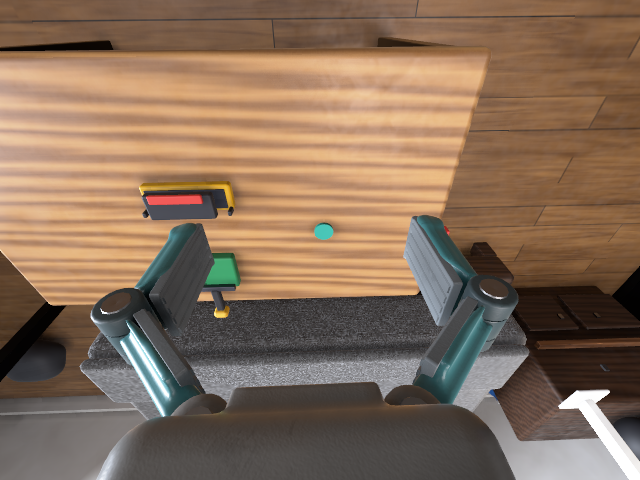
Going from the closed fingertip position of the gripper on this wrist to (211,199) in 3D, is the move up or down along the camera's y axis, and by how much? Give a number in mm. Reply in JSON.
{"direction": "up", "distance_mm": 76}

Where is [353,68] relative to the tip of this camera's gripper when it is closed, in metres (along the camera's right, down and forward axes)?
(0.061, -0.281, 0.320)

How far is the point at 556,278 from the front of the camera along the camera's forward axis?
5.931ft

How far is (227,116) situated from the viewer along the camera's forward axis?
0.495 meters

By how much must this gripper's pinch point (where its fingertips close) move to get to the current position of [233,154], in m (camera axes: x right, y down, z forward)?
(-0.162, -0.165, 0.401)

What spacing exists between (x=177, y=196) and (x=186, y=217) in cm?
5.1

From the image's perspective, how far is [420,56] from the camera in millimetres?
450

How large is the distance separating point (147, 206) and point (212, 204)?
0.122 meters

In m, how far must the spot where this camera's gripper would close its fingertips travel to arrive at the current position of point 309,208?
0.485

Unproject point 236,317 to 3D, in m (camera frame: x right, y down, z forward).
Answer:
(-0.380, 0.353, 1.265)

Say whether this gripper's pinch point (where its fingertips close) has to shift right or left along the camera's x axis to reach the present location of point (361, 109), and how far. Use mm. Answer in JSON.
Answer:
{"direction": "right", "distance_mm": 79}

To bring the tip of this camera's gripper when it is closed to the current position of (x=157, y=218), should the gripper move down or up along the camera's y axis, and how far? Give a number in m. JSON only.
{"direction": "up", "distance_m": 0.042}

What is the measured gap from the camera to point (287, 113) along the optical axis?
49.5cm

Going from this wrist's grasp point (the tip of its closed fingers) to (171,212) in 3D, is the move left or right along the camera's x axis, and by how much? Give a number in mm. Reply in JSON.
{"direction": "left", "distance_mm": 282}

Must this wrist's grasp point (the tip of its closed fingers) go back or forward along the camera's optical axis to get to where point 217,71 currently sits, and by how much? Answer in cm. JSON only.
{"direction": "forward", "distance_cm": 31.6}

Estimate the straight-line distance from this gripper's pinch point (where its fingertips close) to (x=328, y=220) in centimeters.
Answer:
50.3

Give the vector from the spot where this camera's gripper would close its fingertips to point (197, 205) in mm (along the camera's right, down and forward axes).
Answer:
(-229, -66, 395)

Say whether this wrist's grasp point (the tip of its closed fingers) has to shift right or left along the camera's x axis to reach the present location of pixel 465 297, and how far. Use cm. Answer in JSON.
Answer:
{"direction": "right", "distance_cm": 5.5}

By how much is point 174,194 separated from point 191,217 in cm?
5.2

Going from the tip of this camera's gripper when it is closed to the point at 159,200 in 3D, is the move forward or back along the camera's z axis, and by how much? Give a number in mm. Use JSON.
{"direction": "forward", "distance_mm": 377}
